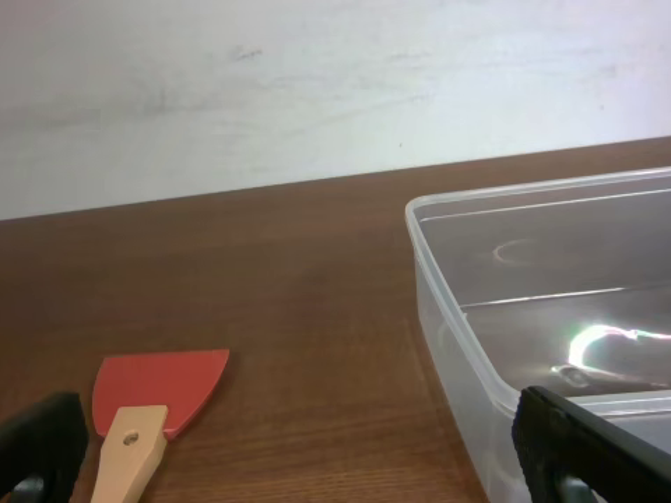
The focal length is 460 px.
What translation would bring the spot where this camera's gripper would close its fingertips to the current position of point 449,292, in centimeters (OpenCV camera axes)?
(6.5, -1.3, 14.2)

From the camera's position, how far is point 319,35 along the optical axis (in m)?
0.53

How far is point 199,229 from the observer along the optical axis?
1.725ft

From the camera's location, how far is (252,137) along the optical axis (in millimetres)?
580

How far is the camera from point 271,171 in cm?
60.5

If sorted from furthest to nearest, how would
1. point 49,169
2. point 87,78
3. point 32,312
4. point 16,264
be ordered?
point 49,169 → point 87,78 → point 16,264 → point 32,312

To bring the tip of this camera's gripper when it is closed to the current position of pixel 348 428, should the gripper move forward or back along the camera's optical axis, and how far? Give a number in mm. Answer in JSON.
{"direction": "forward", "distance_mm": 191}

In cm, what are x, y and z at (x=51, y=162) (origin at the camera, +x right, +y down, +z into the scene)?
(-37.3, -11.7, 56.7)

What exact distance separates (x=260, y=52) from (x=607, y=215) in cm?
40.4

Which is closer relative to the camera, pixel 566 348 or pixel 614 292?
pixel 566 348

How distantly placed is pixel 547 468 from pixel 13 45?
2.140 ft

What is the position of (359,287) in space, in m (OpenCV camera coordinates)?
(0.021, 0.032, 0.409)

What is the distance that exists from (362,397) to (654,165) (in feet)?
1.61

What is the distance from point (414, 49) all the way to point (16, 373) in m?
0.53

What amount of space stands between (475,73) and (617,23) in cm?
17.1

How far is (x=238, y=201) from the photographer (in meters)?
0.58

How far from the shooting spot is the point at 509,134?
61.7cm

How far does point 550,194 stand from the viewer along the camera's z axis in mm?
330

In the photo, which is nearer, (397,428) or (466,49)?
(397,428)

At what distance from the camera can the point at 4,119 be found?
0.54 m

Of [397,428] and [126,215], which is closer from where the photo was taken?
[397,428]

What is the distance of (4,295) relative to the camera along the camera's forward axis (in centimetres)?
44.1

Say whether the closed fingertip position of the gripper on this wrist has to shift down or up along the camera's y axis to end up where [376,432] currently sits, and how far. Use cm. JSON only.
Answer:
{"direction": "down", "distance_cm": 7.8}

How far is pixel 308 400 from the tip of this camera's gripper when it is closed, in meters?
0.22

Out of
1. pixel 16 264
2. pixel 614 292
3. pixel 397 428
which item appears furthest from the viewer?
pixel 16 264

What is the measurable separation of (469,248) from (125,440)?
26.8cm

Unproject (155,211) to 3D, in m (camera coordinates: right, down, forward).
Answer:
(-0.235, -0.052, 0.578)
